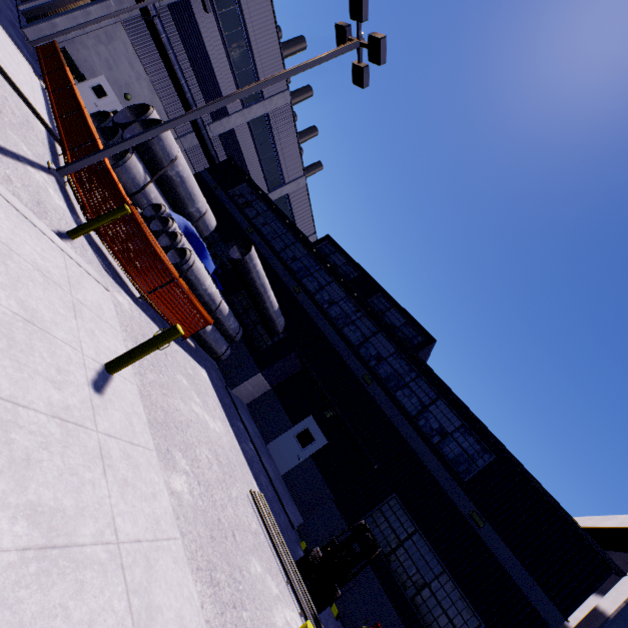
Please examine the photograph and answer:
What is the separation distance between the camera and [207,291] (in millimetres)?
12598

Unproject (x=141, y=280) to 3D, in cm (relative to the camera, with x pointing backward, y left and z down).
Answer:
(-916, 492, -95)

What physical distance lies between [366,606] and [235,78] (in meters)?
31.6

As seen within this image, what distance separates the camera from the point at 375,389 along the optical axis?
13.5 meters

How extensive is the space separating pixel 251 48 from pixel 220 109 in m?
4.74

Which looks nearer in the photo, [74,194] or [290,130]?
[74,194]

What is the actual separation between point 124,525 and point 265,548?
520 centimetres

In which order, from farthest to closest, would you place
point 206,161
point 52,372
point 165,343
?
1. point 206,161
2. point 165,343
3. point 52,372

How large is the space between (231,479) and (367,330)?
30.6 feet

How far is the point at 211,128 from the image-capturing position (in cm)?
2574

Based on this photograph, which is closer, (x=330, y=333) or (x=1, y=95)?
(x=1, y=95)

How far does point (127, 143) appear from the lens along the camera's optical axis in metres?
8.81

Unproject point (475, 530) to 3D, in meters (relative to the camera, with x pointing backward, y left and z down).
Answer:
(-10.49, -5.28, 7.07)

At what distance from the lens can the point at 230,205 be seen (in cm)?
2197

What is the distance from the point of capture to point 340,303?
16344 millimetres

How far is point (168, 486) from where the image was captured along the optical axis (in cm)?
490

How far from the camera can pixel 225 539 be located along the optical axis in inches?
224

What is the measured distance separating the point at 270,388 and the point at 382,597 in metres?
9.22

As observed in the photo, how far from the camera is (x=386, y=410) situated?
42.7 ft

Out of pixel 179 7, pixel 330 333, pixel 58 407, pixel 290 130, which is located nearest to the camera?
pixel 58 407

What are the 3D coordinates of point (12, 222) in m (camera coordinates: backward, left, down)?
(-4.66, 4.39, -1.33)

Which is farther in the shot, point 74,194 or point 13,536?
point 74,194

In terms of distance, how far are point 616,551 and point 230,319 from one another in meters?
18.6
